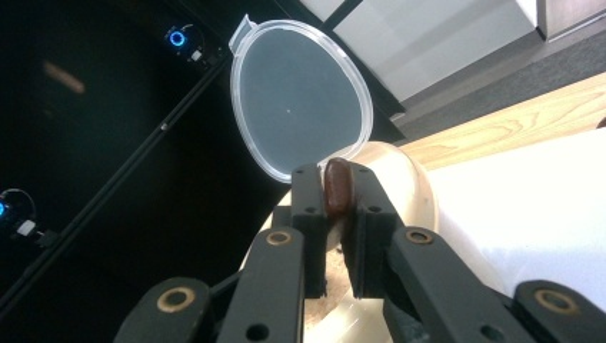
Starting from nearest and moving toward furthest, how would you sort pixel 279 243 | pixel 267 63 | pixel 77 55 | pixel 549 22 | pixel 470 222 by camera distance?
pixel 279 243, pixel 267 63, pixel 470 222, pixel 77 55, pixel 549 22

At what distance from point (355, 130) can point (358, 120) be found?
0.033 ft

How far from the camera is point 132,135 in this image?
120.3 cm

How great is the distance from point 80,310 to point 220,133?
84.2 cm

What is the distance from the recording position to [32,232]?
39.05 inches

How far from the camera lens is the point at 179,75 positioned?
135.6 centimetres

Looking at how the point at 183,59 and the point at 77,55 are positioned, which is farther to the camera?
the point at 183,59

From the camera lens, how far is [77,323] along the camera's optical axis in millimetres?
1040

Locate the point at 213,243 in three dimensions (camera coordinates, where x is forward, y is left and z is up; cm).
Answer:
(133.1, 38.1, -31.2)

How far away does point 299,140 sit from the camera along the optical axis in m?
0.28

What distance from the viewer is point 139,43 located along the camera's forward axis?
126.9cm

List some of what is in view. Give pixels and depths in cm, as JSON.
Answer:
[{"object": "lid", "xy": [300, 100], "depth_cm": 25.4}]

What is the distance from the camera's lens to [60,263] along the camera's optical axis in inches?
40.46

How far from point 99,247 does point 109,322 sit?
0.26m

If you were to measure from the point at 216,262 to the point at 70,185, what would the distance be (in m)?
0.61

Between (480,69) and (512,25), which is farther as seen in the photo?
(480,69)

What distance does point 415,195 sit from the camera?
0.597ft

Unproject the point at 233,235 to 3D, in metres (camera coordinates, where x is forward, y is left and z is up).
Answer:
(1.383, 0.306, -0.286)
